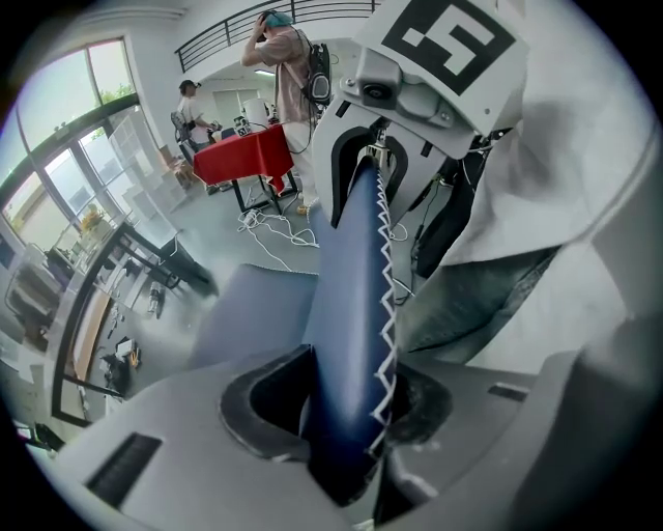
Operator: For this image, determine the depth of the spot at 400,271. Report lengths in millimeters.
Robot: That's 1033 mm.
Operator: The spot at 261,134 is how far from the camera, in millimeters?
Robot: Estimated at 783 mm.
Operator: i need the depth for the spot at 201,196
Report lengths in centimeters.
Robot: Its depth is about 199.9 cm.
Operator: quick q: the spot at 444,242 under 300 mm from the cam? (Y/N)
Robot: N
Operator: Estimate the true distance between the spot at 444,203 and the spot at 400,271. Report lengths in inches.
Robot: 47.6 in
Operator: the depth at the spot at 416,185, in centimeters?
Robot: It's about 10.6 cm away.
